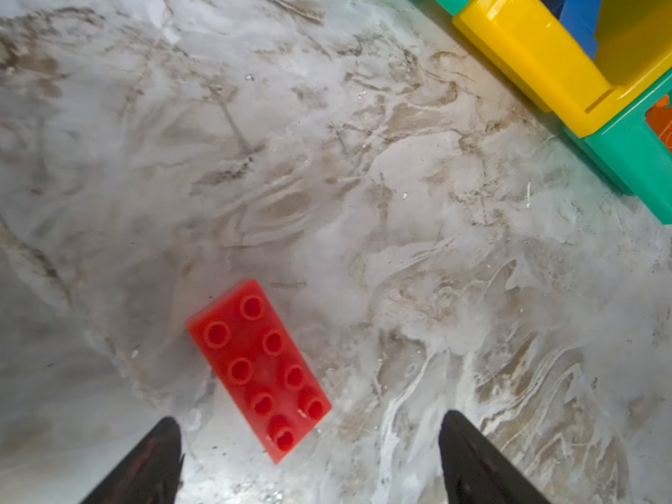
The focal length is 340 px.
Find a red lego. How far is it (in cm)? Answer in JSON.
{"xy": [237, 330], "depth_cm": 13.1}
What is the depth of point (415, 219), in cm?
19.7
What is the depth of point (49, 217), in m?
0.13
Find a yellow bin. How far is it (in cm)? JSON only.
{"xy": [651, 27], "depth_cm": 20.5}
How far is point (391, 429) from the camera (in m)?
0.18
